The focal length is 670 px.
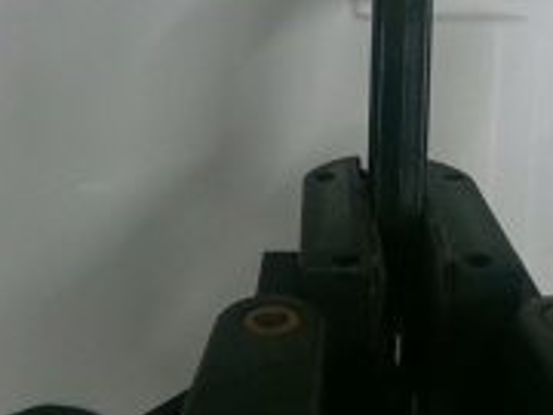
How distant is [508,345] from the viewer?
72 mm

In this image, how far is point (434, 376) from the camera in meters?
0.076

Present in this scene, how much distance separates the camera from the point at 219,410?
61mm

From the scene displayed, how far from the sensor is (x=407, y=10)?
0.077 m

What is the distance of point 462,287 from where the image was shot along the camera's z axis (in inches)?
2.89

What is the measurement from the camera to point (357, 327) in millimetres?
76

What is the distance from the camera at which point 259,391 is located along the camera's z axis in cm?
6.3

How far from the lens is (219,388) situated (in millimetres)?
64
